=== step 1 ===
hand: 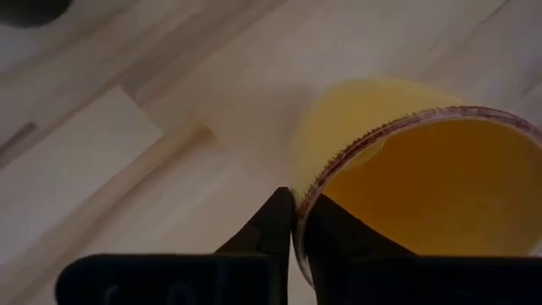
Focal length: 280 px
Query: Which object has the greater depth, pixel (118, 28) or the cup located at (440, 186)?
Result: Pixel (118, 28).
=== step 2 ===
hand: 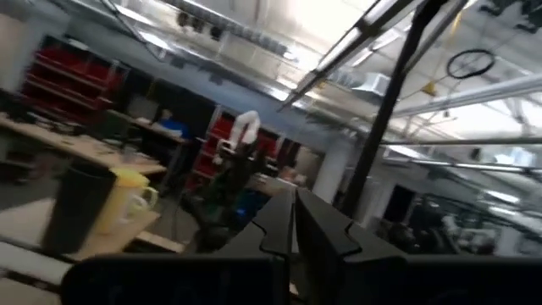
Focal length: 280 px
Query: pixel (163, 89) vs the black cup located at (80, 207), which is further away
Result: Pixel (163, 89).
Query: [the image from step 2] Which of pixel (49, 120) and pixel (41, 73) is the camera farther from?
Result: Pixel (41, 73).
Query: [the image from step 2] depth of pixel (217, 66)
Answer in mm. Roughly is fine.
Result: Around 4368mm.
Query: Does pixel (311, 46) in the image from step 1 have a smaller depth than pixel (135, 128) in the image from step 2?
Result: Yes.
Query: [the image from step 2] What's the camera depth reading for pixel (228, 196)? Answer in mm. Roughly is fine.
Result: Around 797mm.
